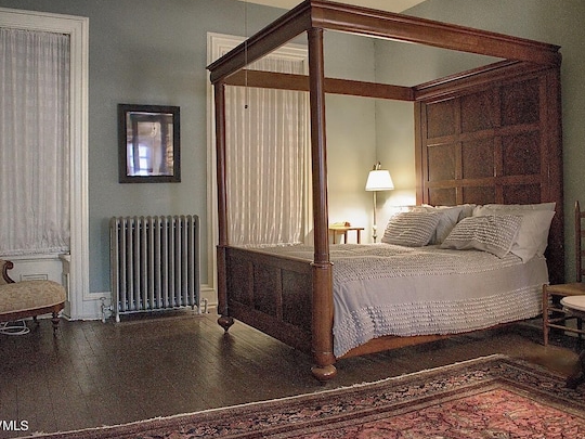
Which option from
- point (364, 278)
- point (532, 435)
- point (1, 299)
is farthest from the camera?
point (1, 299)

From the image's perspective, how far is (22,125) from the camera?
16.0 feet

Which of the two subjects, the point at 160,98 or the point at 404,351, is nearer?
the point at 404,351

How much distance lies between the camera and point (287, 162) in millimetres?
5985

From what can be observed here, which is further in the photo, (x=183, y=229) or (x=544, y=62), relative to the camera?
(x=183, y=229)

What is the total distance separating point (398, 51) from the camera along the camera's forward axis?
6241mm

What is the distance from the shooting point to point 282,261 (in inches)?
147

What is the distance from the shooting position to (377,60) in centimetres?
660

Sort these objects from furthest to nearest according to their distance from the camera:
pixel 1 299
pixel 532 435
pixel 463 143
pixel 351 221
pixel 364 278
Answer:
pixel 351 221
pixel 463 143
pixel 1 299
pixel 364 278
pixel 532 435

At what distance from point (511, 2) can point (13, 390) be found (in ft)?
15.5

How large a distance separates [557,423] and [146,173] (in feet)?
12.9

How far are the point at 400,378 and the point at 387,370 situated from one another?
21 centimetres

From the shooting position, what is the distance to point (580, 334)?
13.2 feet

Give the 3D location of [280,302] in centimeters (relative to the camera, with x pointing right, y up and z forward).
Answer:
(-8, -55, 381)

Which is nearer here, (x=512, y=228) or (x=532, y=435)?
(x=532, y=435)

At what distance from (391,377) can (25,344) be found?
8.87 feet

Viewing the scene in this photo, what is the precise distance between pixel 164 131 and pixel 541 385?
380cm

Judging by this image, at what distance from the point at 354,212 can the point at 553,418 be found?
3.96m

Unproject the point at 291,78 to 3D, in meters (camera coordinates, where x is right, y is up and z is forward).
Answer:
(-0.01, 1.22, 4.98)

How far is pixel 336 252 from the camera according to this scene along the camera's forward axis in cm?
443

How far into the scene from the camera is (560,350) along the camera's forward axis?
13.0 feet

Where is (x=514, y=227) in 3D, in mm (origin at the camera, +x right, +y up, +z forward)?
(1602, -55, 4224)

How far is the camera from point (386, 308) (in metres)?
3.50
